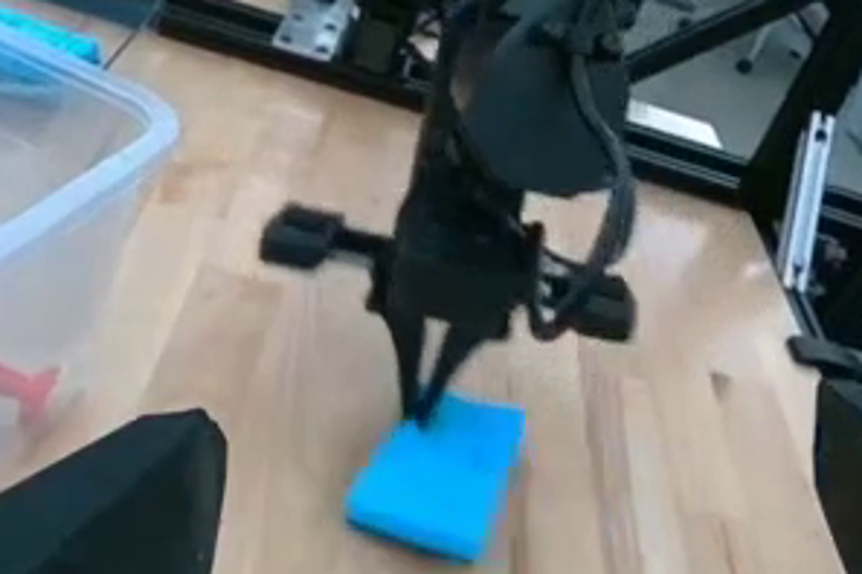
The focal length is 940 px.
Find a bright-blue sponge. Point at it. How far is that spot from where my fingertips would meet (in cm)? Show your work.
Where the fingertips would meet: pixel (509, 419), depth ≈ 11.0 cm
Bright-blue sponge: pixel (425, 502), depth ≈ 42.8 cm
Ahead = object depth - fingertip depth = 42.8 - 11.0 = 31.8 cm
Right of the fingertips ≈ -0.9 cm
Down from the fingertips ≈ 9.4 cm
Total distance = sqrt(ahead^2 + right^2 + down^2) = sqrt(31.8^2 + (-0.9)^2 + 9.4^2) = 33.2 cm
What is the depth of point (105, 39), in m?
0.733
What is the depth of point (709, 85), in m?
3.409
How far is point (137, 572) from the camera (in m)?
0.083
